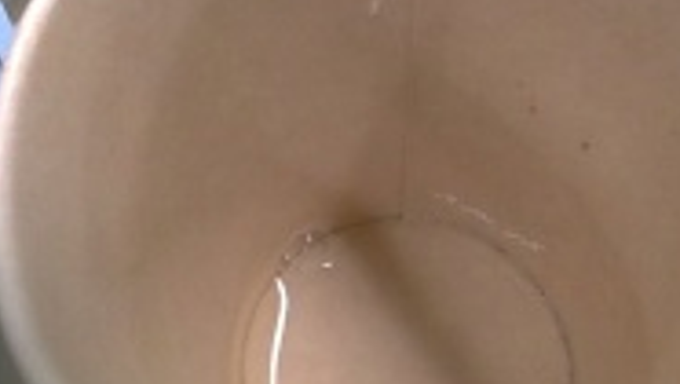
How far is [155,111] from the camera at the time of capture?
97 mm

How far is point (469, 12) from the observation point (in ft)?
0.393

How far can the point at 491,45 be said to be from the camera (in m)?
0.124

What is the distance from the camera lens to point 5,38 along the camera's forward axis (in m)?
0.165

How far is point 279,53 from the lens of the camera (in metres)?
0.119

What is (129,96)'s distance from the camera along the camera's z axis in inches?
3.62

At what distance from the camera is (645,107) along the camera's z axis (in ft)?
0.339

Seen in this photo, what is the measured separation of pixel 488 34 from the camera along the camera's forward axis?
0.122m

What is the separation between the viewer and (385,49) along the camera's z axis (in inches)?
5.14
